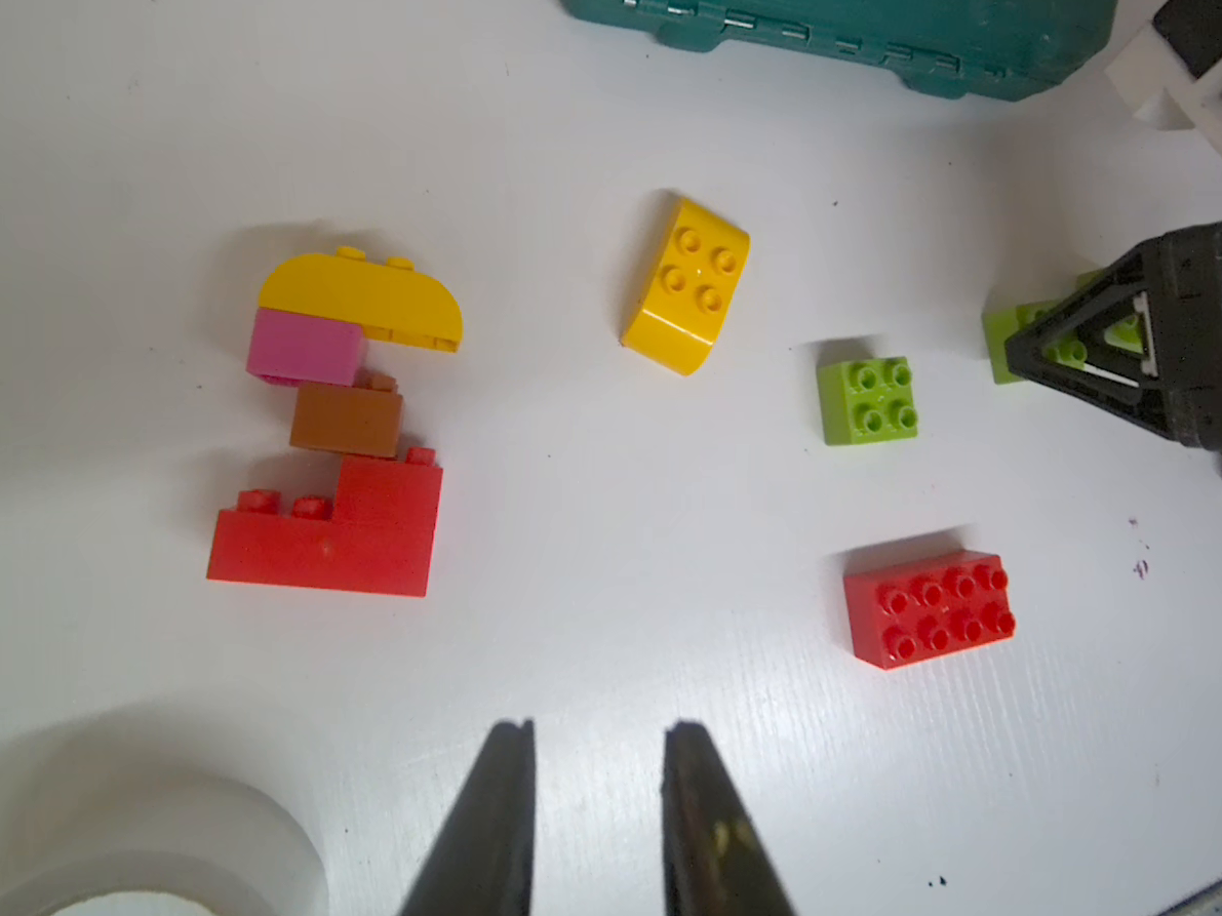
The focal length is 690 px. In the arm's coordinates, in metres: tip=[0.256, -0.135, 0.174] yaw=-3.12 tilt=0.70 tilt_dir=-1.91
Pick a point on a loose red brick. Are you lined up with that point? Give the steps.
Loose red brick: pixel (931, 609)
Spot straight below the gripper: (475, 604)
Gap right in the image ≈ 0.175 m
Gap up in the image ≈ -0.007 m
Image right, in the arm's axes = (cos(yaw), sin(yaw)) = (cos(-3.12), sin(-3.12)) = (-1.000, -0.022)
Image up, in the arm's axes = (-sin(yaw), cos(yaw)) = (0.022, -1.000)
Move = gap right × image right + gap up × image up = 0.175 × (-1.000, -0.022) + (-0.007) × (0.022, -1.000) = (-0.175, 0.003) m
Goal = tip + move = (0.256, -0.135) + (-0.175, 0.003) = (0.081, -0.132) m
Length of the move = √((-0.175)² + 0.003²) = 0.175 m
Lined up (within 0.02 m)? 0.175 ≥ 0.02, so no
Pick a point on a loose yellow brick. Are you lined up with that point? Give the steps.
Loose yellow brick: pixel (685, 285)
Spot straight below the gripper: (475, 604)
Gap right in the image ≈ 0.073 m
Gap up in the image ≈ 0.108 m
Image right, in the arm's axes = (cos(yaw), sin(yaw)) = (cos(-3.12), sin(-3.12)) = (-1.000, -0.022)
Image up, in the arm's axes = (-sin(yaw), cos(yaw)) = (0.022, -1.000)
Move = gap right × image right + gap up × image up = 0.073 × (-1.000, -0.022) + 0.108 × (0.022, -1.000) = (-0.071, -0.110) m
Goal = tip + move = (0.256, -0.135) + (-0.071, -0.110) = (0.185, -0.245) m
Length of the move = √((-0.071)² + (-0.110)²) = 0.131 m
Lined up (within 0.02 m)? 0.131 ≥ 0.02, so no
